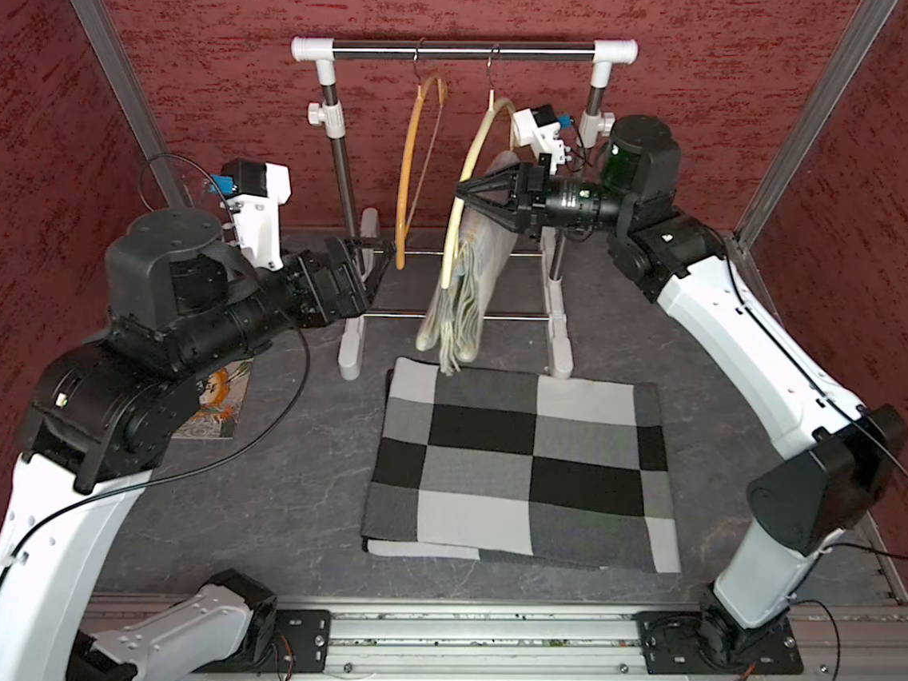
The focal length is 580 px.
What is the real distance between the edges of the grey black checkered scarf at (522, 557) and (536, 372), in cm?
29.7
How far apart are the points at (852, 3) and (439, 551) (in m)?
1.042
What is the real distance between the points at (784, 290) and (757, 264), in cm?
11.8
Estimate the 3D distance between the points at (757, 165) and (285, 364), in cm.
97.7
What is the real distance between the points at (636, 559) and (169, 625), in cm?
59.6
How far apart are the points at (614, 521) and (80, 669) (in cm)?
66.8
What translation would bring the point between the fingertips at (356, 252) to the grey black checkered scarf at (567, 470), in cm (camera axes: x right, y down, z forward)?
27.6, 31.9, 33.8
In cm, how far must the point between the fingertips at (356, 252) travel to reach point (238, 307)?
15.0
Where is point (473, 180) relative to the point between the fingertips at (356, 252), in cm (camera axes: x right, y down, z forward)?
11.8, -8.8, 9.5
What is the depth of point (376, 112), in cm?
105.1
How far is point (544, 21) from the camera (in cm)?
90.6
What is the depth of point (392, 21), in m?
0.915
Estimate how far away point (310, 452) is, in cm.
91.7
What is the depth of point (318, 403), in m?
0.984
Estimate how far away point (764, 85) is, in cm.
100.8
